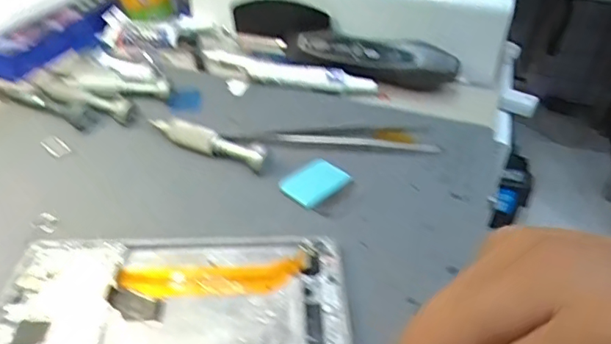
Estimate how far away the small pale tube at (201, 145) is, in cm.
34.9
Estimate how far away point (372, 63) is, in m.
0.42
